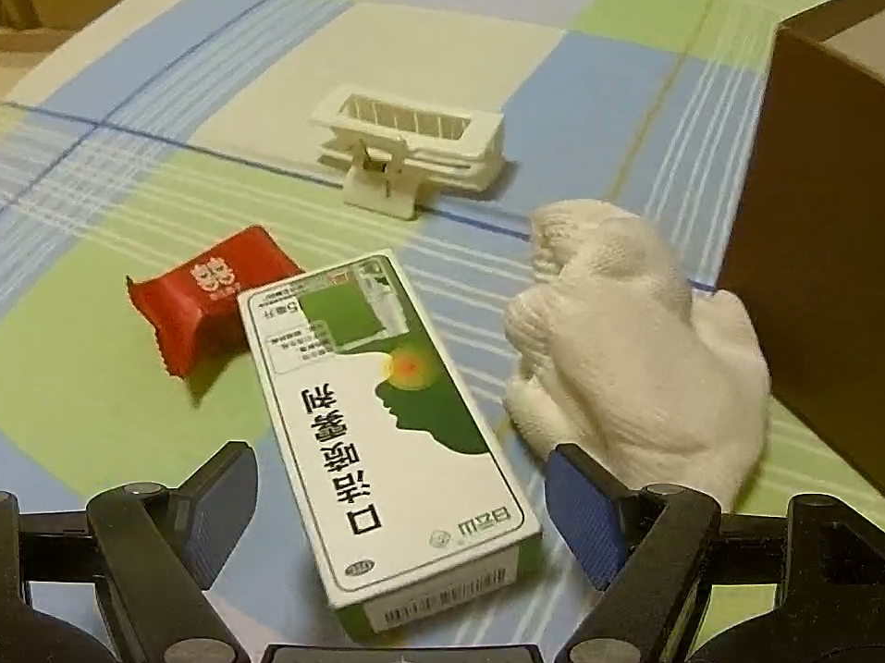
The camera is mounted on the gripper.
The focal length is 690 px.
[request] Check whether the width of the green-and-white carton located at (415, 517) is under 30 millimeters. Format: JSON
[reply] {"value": false}
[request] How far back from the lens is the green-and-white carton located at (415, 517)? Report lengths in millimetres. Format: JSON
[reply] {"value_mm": 164}
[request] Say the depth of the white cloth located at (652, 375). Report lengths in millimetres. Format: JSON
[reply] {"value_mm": 165}
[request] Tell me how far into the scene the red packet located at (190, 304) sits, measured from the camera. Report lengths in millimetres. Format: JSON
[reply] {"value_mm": 232}
